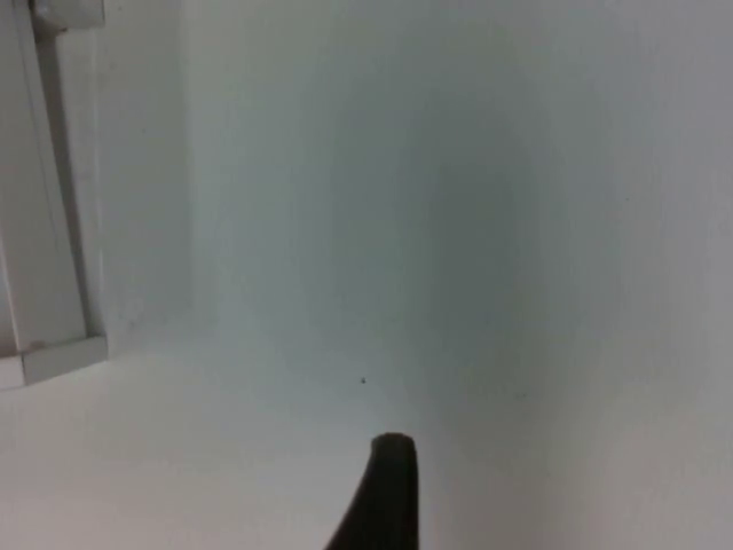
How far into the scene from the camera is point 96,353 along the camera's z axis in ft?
1.098

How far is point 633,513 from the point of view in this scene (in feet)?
1.031

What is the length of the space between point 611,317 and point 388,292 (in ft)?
0.336

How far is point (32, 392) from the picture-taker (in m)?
0.337

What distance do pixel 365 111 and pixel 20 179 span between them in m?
0.157

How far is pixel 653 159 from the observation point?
0.327 metres

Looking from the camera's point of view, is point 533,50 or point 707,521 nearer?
point 707,521

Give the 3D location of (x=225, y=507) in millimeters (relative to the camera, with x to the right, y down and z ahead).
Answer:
(-65, 99, 327)

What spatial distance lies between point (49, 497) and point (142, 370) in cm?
7.3

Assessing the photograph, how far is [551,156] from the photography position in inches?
13.00

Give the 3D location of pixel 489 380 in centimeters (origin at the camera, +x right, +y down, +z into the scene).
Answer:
(5.8, 4.0, 32.3)

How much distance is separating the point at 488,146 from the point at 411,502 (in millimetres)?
264

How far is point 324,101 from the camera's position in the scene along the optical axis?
34.0 cm

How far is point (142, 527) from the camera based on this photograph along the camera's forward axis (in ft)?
1.077

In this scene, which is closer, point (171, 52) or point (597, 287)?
point (597, 287)

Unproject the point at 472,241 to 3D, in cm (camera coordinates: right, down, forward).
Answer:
(5.1, -2.5, 32.9)

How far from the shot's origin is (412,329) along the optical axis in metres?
0.328

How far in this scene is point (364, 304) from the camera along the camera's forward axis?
0.330 meters

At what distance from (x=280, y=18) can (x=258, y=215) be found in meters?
0.098

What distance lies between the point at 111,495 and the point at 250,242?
136 mm
